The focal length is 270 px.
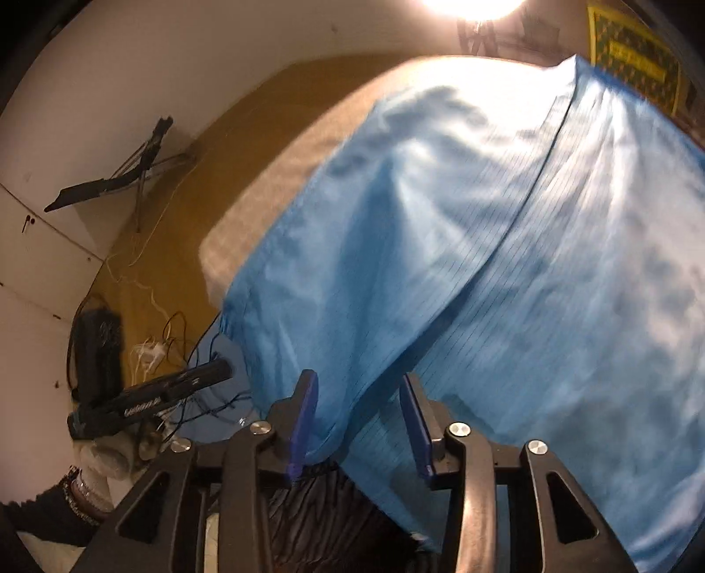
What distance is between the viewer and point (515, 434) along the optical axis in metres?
0.123

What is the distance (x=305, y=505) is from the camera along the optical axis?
24.5 cm

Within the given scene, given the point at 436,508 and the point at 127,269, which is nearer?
the point at 436,508

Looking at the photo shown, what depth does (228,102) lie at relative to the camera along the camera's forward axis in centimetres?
162.3

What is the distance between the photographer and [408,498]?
13.8 cm

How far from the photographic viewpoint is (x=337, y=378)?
183 millimetres

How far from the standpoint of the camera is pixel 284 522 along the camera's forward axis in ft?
0.777

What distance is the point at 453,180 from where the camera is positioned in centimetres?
21.3

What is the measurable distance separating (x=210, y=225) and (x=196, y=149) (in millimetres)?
1177

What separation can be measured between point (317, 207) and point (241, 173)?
104.5cm

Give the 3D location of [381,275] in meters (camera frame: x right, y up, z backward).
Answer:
(0.019, 0.020, -0.188)

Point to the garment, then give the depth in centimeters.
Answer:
(506, 265), 15.6 centimeters

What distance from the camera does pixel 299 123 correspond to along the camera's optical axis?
41.81 inches

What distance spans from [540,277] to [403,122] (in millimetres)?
255

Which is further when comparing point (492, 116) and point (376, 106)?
point (376, 106)

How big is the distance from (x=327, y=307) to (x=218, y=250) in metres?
0.207

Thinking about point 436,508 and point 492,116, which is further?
point 492,116

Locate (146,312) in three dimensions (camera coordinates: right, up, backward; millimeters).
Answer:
(-885, -37, -911)

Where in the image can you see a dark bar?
(154,397)
